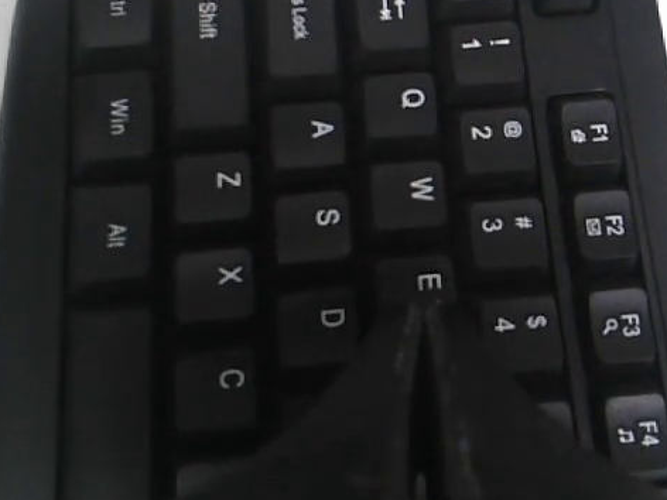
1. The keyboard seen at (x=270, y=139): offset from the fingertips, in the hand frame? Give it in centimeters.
left: 2.9 cm, up: 3.6 cm, forward: 3.1 cm
